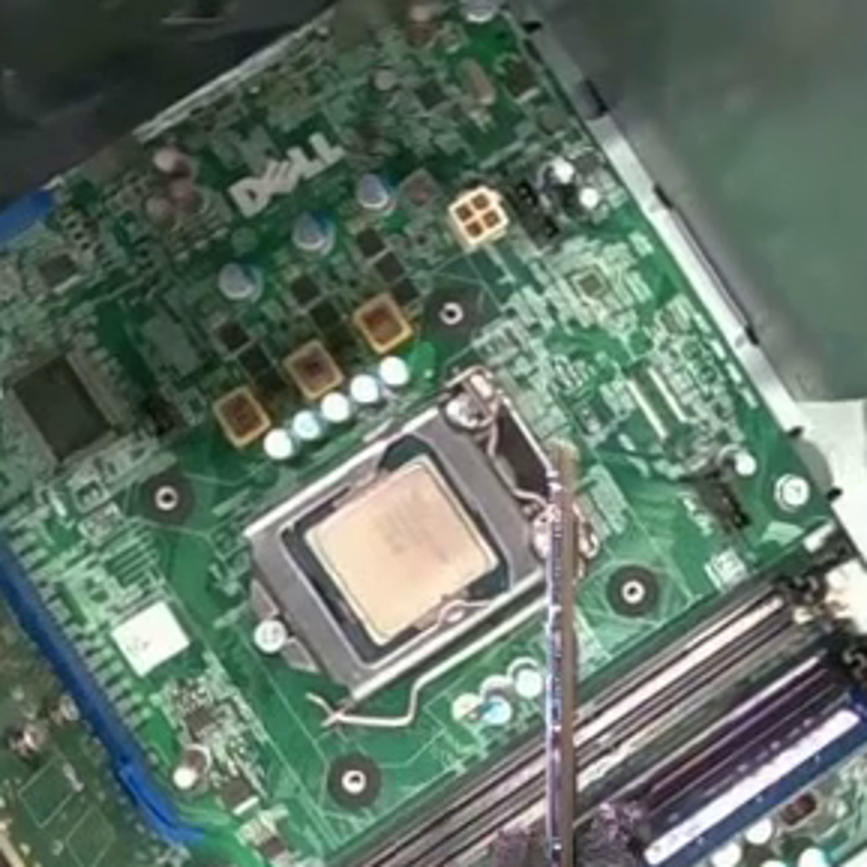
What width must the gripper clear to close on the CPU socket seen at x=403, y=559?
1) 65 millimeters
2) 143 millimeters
1) 65 millimeters

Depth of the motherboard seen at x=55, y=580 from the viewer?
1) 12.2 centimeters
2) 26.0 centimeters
2) 26.0 centimeters

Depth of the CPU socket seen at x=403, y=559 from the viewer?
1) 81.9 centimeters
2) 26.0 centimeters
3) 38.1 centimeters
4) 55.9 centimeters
2) 26.0 centimeters

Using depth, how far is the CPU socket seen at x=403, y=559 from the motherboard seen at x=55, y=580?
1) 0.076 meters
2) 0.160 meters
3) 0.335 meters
1) 0.076 meters

